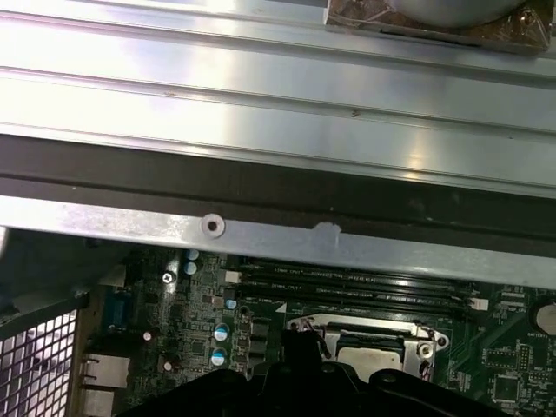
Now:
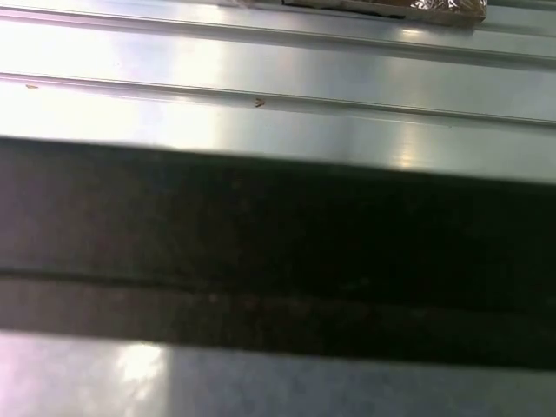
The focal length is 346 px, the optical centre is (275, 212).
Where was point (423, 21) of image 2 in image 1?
[495, 49]
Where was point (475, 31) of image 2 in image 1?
[538, 59]
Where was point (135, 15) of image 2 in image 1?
[260, 38]
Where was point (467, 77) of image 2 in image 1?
[527, 97]
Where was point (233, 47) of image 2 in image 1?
[338, 67]
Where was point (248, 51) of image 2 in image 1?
[350, 71]
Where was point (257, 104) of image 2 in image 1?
[353, 115]
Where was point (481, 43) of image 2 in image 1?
[542, 69]
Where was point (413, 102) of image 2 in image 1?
[481, 117]
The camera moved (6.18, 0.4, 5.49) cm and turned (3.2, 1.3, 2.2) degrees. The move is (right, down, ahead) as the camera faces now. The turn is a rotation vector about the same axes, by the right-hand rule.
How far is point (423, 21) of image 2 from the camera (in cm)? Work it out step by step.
Match in image 1: (495, 49)
Lens distortion: small
With the camera's turn undone = (495, 49) rotated by (-3.2, -1.3, -2.2) degrees = (473, 66)
Shift in x = 473 - 423 = 50 px
Pixels from centre = 473 - 275 = 198 px
Depth = (focal length * move right - pixels from centre * move ahead) / shift = (346 * 6.18 - 198 * 5.49) / 50 = (2138.28 - 1087.02) / 50 = 1051.26 / 50 = 21.0 cm
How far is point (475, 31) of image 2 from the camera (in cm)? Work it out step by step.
Match in image 1: (538, 59)
Lens distortion: small
With the camera's turn undone = (538, 59) rotated by (-3.2, -1.3, -2.2) degrees = (515, 74)
Shift in y = 74 - 31 = 43 px
Pixels from centre = 74 - 212 = -138 px
Depth = (focal length * move down - pixels from centre * move ahead) / shift = (346 * 0.4 - (-138) * 5.49) / 43 = (138.4 - (-757.62)) / 43 = 896.02 / 43 = 20.8 cm
